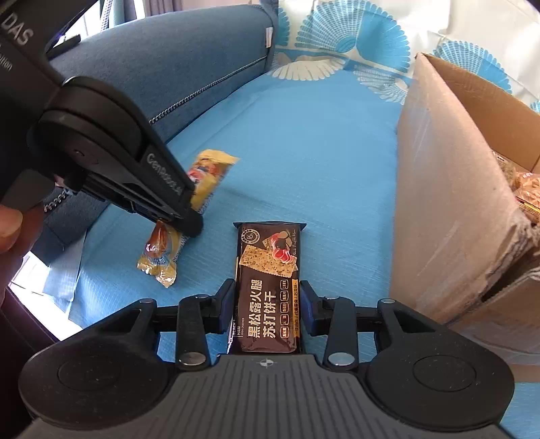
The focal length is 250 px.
In the real scene, the point at x=230, y=66 and the point at x=280, y=342 are separated by 43.4 centimeters, point to point.
The point at x=113, y=102 has a depth from the camera of 6.2 centimeters.
In this photo, of the point at x=378, y=222 and the point at x=186, y=123, the more distant one is the point at x=186, y=123.
